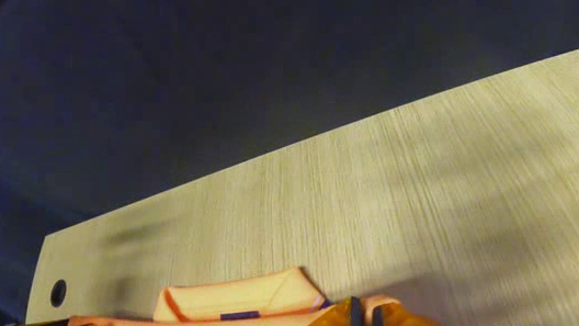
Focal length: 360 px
- Camera distance of the surface at 520,281 in millimetres?
- Approx. 167 mm.
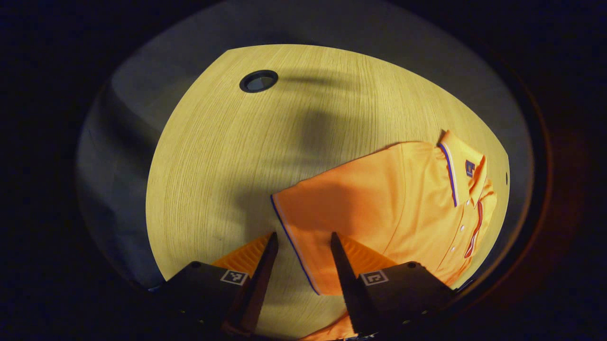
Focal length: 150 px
- Camera distance of the wooden table near 227,156 in millimetres?
- Approx. 159 mm.
